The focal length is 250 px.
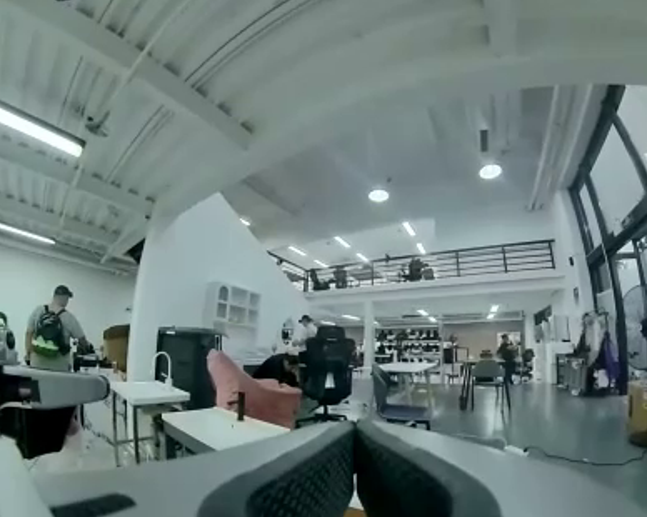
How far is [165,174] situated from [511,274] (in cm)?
677.0

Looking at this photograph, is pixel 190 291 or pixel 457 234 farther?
pixel 457 234

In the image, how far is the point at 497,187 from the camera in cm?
581.6

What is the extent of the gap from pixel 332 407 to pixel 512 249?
5741 millimetres

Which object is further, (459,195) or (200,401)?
(459,195)

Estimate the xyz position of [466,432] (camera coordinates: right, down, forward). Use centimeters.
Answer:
(147.3, 180.2, 197.1)

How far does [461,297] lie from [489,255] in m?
1.356

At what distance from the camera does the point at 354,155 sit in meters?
6.169

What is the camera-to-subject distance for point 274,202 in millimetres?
8365

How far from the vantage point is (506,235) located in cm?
572.4

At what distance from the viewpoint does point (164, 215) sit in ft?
9.117

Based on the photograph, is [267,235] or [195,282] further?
[267,235]

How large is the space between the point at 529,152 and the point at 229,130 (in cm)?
617.4

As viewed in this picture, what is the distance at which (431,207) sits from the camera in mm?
7174

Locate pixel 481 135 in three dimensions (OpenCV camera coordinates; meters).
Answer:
(2.719, -2.302, 3.853)

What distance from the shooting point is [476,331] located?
651.4cm

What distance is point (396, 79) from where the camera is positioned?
130.0 centimetres

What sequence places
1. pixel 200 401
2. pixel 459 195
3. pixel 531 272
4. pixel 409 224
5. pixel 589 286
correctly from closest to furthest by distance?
1. pixel 200 401
2. pixel 589 286
3. pixel 531 272
4. pixel 459 195
5. pixel 409 224

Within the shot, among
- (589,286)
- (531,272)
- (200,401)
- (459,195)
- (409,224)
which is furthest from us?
(409,224)

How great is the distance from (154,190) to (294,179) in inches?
193.42

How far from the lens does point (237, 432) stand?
1.081m

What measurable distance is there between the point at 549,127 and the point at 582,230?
2.348m

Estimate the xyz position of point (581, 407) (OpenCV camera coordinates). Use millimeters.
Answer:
(3493, 1918, 1973)
